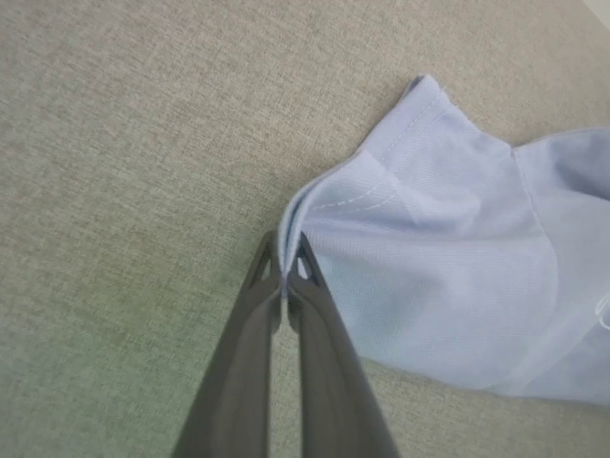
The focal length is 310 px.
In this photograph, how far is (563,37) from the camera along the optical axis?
9.54 inches

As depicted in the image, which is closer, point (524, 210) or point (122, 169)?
point (122, 169)

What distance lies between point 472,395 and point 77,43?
21.8 centimetres

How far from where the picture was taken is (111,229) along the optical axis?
3.76 inches

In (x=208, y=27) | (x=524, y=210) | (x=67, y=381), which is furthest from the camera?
(x=524, y=210)

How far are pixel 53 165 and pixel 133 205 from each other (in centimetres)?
2.7

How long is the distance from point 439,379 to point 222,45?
0.541 ft

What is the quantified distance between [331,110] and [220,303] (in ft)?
0.296

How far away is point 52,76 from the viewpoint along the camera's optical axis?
8.9 centimetres

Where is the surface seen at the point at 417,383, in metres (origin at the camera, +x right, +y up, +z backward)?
(0.048, -0.067, -0.141)

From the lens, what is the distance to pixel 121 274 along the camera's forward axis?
0.097m

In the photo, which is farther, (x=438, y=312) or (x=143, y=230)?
(x=438, y=312)

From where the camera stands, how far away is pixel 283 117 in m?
0.122

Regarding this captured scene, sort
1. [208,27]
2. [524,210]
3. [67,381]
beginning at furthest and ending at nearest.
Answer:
[524,210] > [208,27] > [67,381]

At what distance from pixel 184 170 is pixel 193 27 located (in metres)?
0.056

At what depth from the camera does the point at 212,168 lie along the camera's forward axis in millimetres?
109

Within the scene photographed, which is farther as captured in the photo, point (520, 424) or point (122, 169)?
point (520, 424)

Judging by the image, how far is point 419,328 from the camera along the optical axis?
12.6 centimetres

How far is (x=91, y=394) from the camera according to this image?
0.308 ft

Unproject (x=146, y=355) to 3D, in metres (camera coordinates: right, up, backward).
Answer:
(-0.054, -0.043, -0.100)

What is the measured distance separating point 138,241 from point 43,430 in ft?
0.220

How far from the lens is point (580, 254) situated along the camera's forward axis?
16.7cm

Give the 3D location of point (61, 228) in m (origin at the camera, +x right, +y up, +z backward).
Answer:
(-0.077, 0.000, -0.090)
